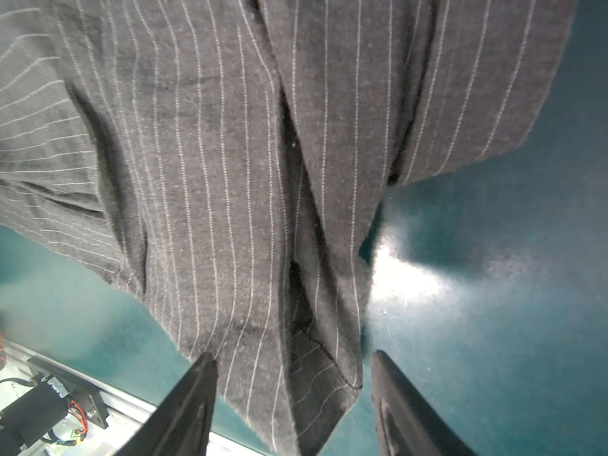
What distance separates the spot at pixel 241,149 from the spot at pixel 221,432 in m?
I get 0.269 meters.
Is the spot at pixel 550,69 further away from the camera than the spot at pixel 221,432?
nope
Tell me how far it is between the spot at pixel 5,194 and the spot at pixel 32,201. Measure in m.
Straight line: 0.045 meters.
